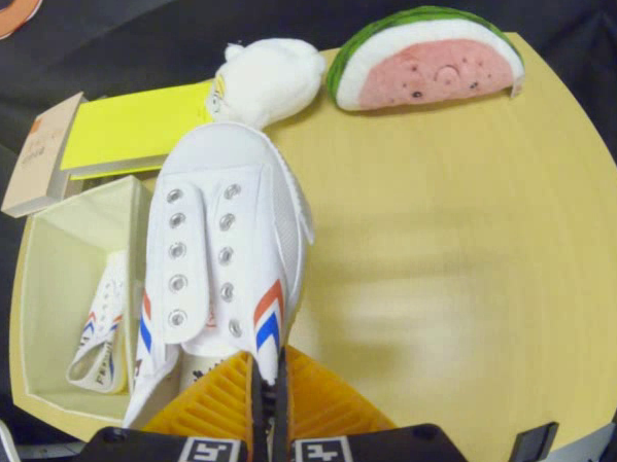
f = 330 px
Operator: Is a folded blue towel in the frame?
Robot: no
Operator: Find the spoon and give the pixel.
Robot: can't see any spoon
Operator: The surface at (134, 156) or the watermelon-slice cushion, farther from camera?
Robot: surface at (134, 156)
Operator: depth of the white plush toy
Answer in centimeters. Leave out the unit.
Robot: 41.1
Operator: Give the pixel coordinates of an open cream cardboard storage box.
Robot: (55, 287)
